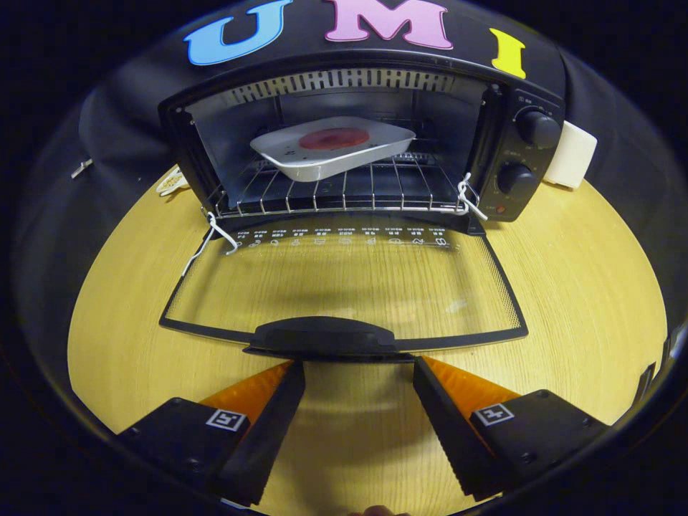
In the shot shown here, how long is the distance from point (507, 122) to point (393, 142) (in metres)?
0.118

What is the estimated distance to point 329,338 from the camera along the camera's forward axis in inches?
5.93

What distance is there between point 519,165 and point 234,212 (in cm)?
27.7

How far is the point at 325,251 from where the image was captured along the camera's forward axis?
214 millimetres

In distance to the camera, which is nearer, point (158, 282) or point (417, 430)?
point (417, 430)

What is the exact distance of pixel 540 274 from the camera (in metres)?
0.177

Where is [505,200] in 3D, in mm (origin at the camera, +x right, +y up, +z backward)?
(155, 67, -183)

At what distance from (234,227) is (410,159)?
0.750 feet

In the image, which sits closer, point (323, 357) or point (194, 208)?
point (323, 357)

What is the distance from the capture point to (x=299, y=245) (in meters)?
0.222

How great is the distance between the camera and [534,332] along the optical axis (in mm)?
139

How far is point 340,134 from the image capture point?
0.758 feet

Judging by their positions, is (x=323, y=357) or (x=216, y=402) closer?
(x=216, y=402)

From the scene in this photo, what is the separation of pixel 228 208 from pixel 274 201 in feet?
0.185

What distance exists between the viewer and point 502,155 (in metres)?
0.146

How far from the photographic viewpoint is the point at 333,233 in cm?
23.1

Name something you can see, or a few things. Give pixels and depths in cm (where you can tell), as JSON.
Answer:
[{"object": "white block", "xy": [572, 154]}, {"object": "door handle", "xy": [325, 335], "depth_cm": 15.3}, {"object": "wire rack", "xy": [339, 190]}, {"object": "table", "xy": [597, 287]}, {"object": "white dish", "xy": [332, 147], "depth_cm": 20.8}, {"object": "toaster oven", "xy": [360, 143], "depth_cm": 21.0}]

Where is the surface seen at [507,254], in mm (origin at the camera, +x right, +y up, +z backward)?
(167, 7, -199)
